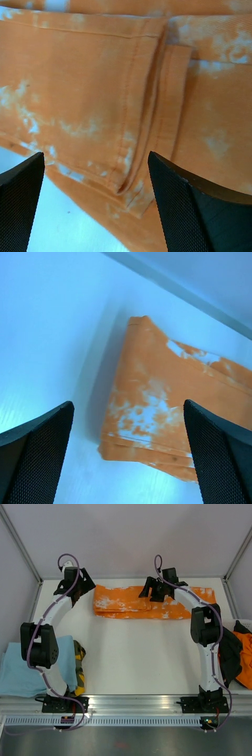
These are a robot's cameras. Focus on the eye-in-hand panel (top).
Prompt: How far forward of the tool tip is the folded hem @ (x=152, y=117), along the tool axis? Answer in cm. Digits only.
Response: 3.6

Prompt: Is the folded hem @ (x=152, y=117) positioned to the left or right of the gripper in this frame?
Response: right

